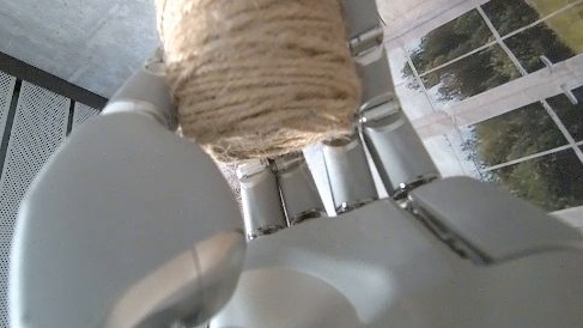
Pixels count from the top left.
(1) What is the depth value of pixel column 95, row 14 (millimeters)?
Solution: 861
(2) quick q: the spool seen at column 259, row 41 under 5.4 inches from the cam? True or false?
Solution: true
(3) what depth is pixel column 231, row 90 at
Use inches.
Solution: 2.9
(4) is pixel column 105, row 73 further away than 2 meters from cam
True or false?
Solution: false
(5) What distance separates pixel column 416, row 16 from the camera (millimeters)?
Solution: 585
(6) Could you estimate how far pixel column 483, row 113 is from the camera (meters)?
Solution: 0.492
